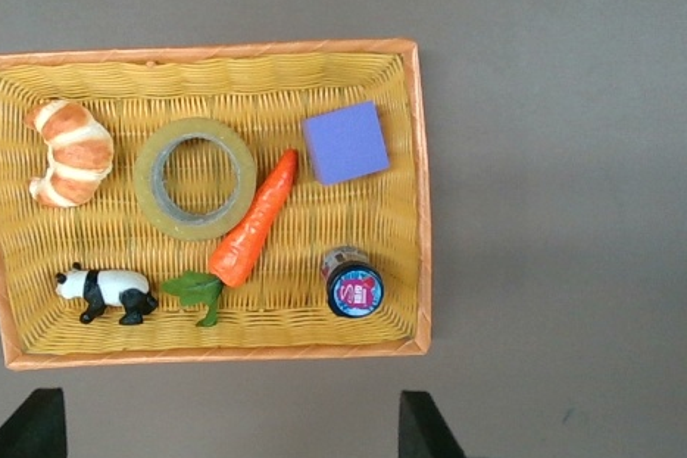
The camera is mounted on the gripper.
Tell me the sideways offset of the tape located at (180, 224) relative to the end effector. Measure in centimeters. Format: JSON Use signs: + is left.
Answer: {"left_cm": 7.0}
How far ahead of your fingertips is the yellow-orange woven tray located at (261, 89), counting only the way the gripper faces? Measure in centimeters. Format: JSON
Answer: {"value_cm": 39.4}
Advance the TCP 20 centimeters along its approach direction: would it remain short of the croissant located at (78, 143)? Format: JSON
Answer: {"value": true}
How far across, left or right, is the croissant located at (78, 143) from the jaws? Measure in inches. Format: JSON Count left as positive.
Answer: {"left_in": 6.3}
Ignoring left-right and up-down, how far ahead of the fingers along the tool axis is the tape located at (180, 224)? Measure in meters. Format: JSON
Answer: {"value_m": 0.358}
